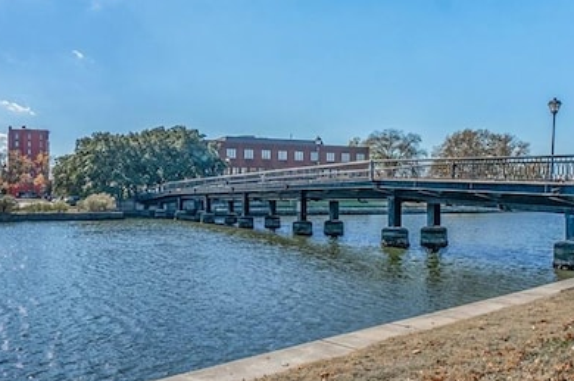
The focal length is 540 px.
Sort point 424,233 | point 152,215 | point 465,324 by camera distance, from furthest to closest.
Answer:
1. point 152,215
2. point 424,233
3. point 465,324

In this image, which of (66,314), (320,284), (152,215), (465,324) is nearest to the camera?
(465,324)

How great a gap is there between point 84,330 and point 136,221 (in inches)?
1634

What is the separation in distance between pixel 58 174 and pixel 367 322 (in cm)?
7099

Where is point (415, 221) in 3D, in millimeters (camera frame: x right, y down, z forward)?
(13230, 3237, 57398)

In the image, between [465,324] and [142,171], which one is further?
[142,171]

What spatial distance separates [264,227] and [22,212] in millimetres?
24193

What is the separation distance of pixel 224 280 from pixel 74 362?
29.5 ft

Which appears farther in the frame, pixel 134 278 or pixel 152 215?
pixel 152 215

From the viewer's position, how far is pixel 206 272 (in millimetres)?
19623

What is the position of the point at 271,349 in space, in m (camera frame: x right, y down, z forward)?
(-0.29, 2.87, 9.75)

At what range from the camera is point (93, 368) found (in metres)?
8.83

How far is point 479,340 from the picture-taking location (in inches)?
293

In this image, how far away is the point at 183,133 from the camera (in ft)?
249

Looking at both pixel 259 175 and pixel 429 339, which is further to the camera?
pixel 259 175

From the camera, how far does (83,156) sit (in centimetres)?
6797

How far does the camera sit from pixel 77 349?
9.91 metres

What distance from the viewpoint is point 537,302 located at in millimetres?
10876

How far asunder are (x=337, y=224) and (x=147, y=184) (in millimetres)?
37290

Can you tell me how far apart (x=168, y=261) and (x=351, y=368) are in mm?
17447

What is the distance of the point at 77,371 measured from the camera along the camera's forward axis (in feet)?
28.5

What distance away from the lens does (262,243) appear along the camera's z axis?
31.4 metres

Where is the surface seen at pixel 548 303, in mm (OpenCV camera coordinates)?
(4833, 2115, 10415)
